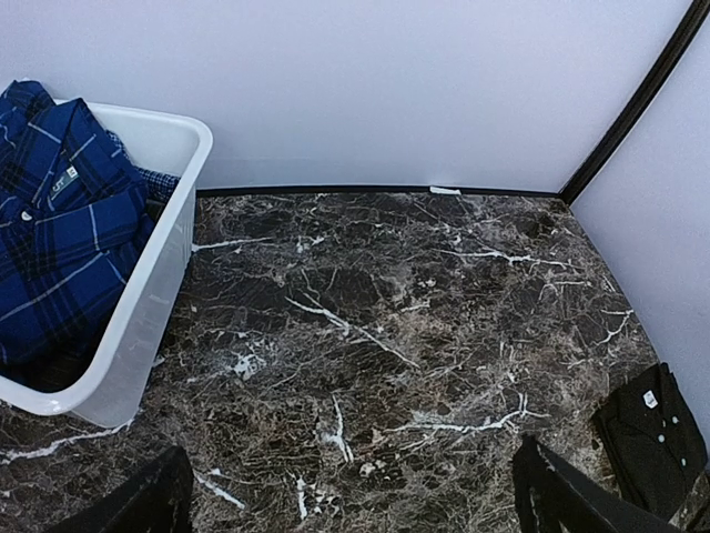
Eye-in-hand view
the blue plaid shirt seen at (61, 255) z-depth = 26.8 cm
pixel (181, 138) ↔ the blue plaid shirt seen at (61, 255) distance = 15.4 cm
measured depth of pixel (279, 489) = 30.4 cm
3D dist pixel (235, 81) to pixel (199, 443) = 39.1 cm
